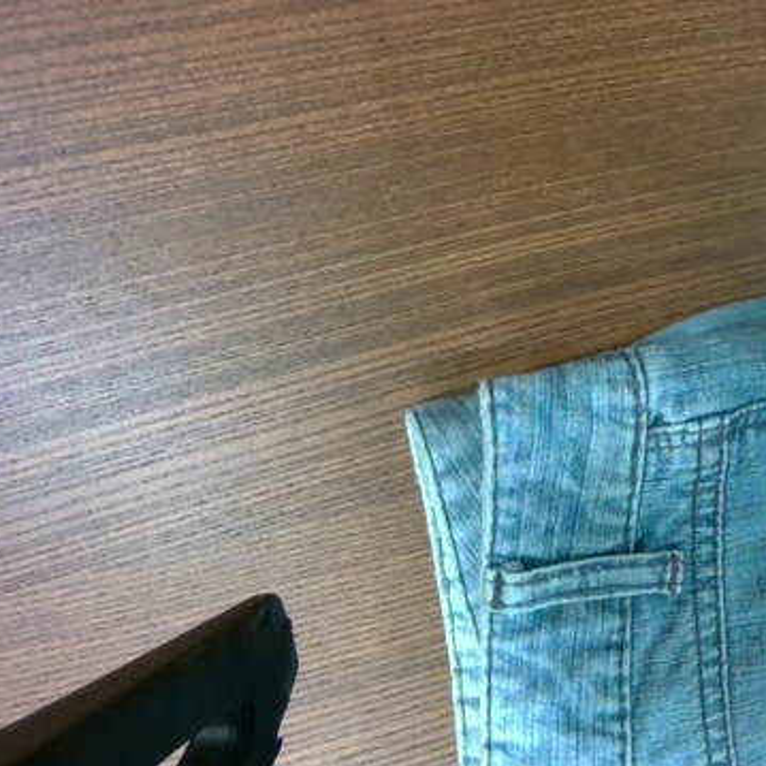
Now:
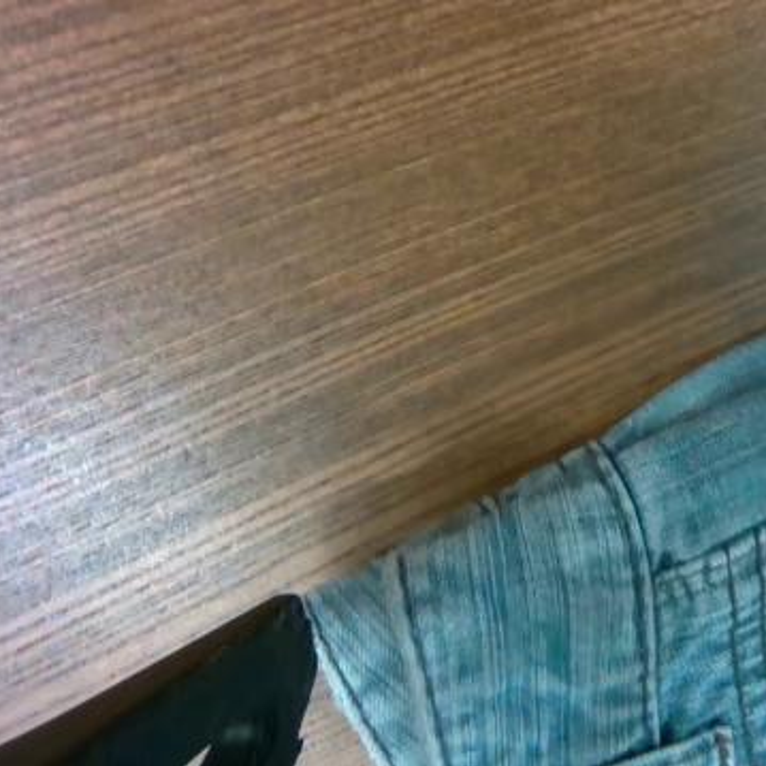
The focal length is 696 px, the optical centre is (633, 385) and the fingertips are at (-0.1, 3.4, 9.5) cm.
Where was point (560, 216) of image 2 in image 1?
[623, 188]
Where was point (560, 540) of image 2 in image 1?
[593, 388]
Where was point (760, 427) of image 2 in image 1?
[737, 347]
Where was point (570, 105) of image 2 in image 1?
[644, 112]
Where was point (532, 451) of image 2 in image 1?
[575, 351]
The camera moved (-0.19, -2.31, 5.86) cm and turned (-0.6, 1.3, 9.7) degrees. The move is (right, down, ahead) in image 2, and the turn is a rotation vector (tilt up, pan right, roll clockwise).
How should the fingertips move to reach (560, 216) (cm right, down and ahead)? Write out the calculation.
Same point in image 1: (623, 188)
Lens distortion: small
Corrected for the turn = (623, 188) rotated by (0.6, -1.3, -9.7) degrees = (573, 186)
Disparity in y = 186 - 216 = -30 px
Pixels from centre = 186 - 385 = -199 px
Depth = (focal length · move down - pixels from centre · move ahead) / disparity = (696 · (-2.31) - (-199) · 5.86) / (-30) = (-1607.76 - (-1166.14)) / (-30) = -441.62 / (-30) = 14.7 cm
Right of the camera = (x - centre x) · depth / focal length = (560 - 633) · 14.7 / 696 = -1.5 cm
Down from the camera = (y - centre y) · depth / focal length = (216 - 385) · 14.7 / 696 = -3.6 cm
Offset = (right, down, depth) - fingertips = (-1.5, -3.6, 14.7) - (-0.1, 3.4, 9.5) = (-1.4, -7.0, 5.2) cm
Between the fingers? no
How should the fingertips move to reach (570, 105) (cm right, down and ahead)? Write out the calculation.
Same point in image 1: (644, 112)
Lens distortion: small
Corrected for the turn = (644, 112) rotated by (0.6, -1.3, -9.7) degrees = (581, 107)
Disparity in x = 581 - 570 = 11 px
Pixels from centre = 581 - 633 = -52 px
Depth = (focal length · move right - pixels from centre · move ahead) / disparity = (696 · (-0.19) - (-52) · 5.86) / 11 = (-132.24 - (-304.72)) / 11 = 172.48 / 11 = 15.7 cm
Right of the camera = (x - centre x) · depth / focal length = (570 - 633) · 15.7 / 696 = -1.4 cm
Down from the camera = (y - centre y) · depth / focal length = (105 - 385) · 15.7 / 696 = -6.3 cm
Offset = (right, down, depth) - fingertips = (-1.4, -6.3, 15.7) - (-0.1, 3.4, 9.5) = (-1.3, -9.7, 6.2) cm
Between the fingers? no
